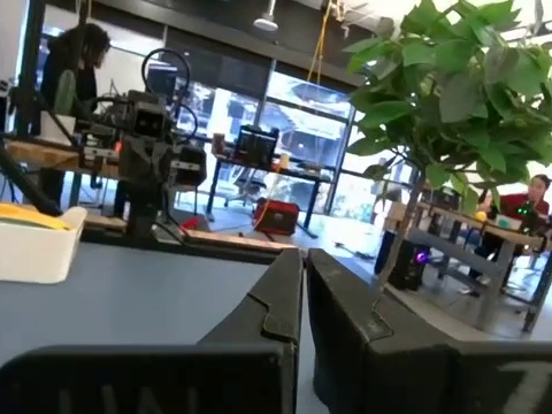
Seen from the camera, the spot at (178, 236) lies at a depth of 762 millimeters.
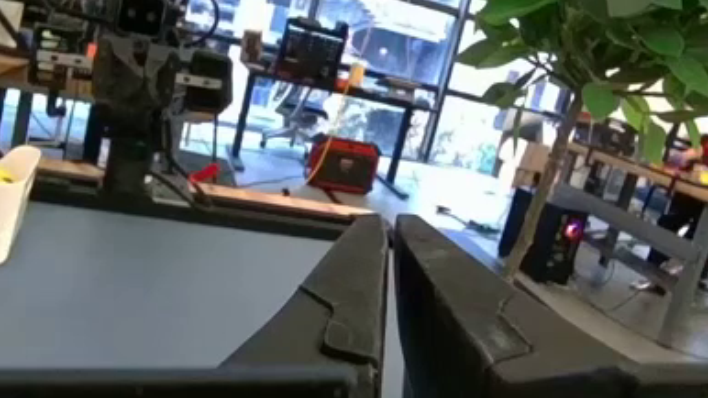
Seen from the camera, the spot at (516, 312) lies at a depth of 71 millimeters.
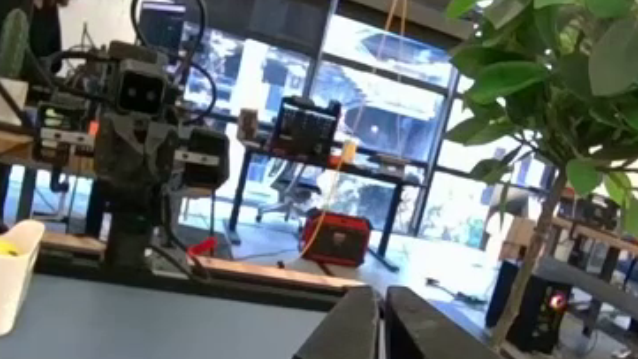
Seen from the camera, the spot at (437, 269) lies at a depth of 4845 millimeters.
